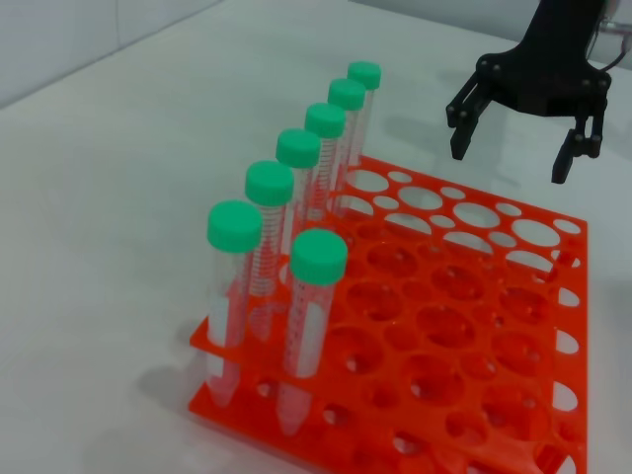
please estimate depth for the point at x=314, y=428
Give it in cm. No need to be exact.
~28 cm
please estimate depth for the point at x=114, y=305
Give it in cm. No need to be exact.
~34 cm
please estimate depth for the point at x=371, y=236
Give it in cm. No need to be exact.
~34 cm
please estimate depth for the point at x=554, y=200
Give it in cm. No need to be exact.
~50 cm
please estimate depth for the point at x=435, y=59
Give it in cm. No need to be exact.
~72 cm
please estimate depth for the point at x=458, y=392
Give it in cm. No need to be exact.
~26 cm
